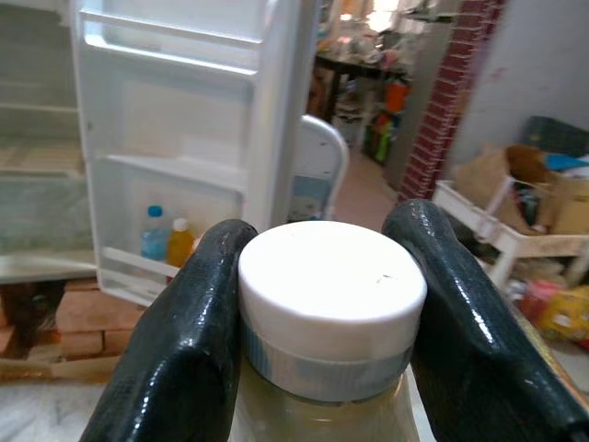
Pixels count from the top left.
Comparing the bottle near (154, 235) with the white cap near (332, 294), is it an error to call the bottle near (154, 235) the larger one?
No.
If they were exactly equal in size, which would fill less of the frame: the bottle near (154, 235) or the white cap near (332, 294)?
The bottle.
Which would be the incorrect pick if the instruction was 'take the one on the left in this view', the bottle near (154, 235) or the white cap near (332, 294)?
The white cap.
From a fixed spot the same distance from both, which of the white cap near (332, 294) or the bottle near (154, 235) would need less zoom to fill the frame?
The bottle.
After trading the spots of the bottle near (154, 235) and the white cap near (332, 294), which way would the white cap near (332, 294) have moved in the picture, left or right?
Left.
